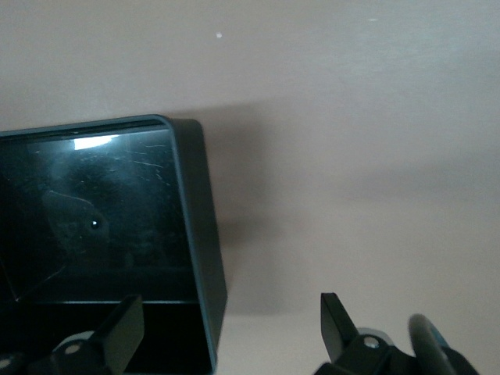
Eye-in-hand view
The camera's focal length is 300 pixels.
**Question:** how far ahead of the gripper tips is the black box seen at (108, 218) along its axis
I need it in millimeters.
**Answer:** 187 mm

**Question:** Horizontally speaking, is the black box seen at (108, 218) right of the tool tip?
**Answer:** no

